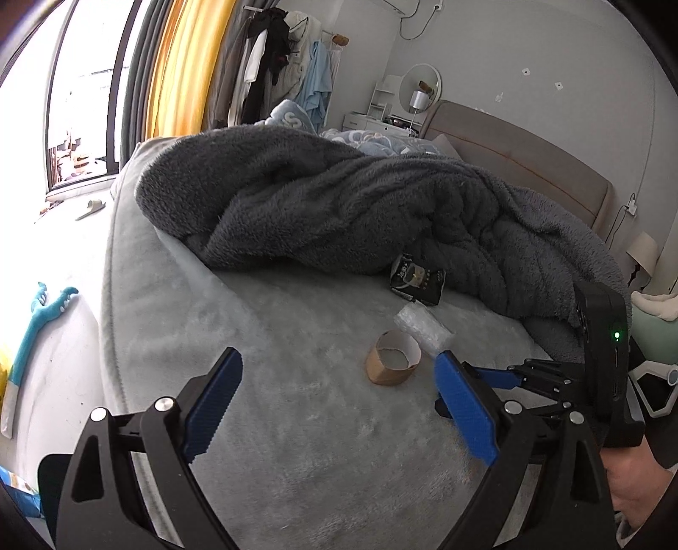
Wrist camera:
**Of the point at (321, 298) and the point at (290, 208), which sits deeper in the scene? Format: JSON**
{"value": "point at (321, 298)"}

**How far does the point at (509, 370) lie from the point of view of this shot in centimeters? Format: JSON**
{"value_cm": 18.9}

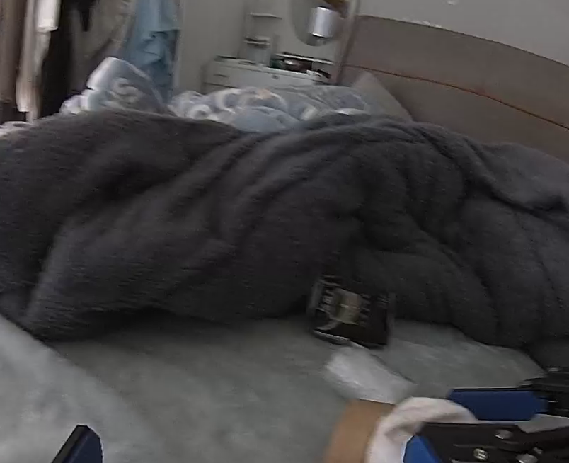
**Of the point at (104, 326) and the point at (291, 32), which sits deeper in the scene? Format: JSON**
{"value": "point at (291, 32)"}

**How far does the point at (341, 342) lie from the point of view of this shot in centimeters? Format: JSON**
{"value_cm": 36.1}

